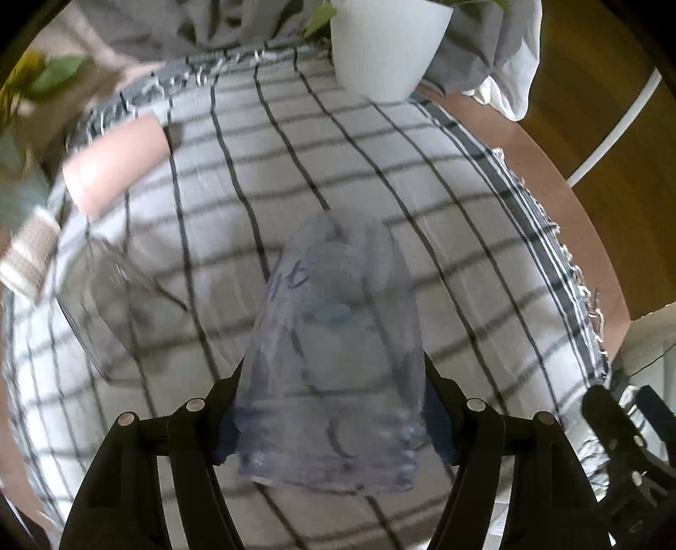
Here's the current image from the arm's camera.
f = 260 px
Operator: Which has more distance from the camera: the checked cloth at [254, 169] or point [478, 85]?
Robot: It's point [478, 85].
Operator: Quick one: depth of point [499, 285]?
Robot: Depth: 7 inches.
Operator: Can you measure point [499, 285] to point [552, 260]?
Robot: That's roughly 4 inches.
